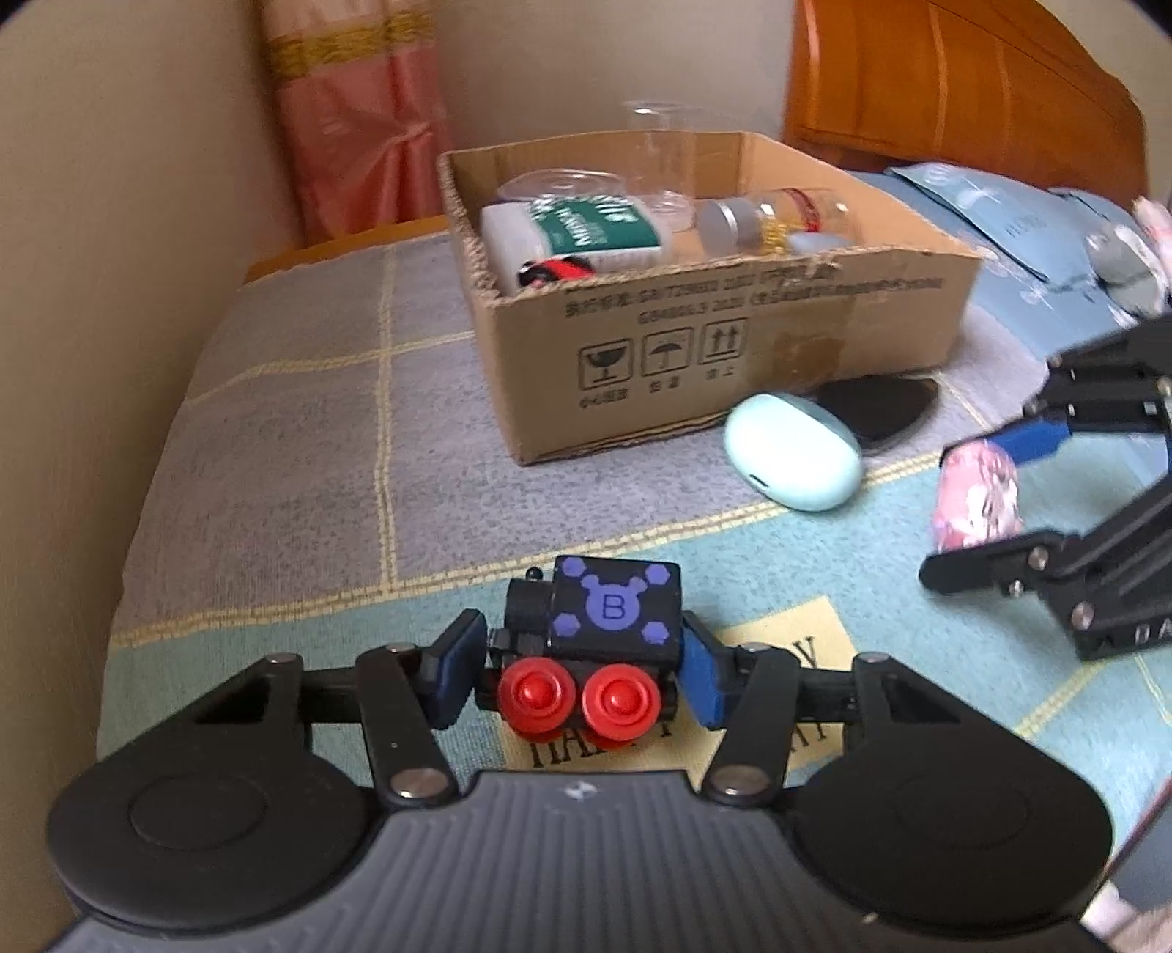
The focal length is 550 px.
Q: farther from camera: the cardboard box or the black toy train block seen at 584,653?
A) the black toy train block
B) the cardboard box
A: B) the cardboard box
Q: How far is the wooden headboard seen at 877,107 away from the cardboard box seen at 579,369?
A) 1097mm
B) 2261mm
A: A) 1097mm
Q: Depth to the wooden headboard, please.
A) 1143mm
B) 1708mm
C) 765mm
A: C) 765mm
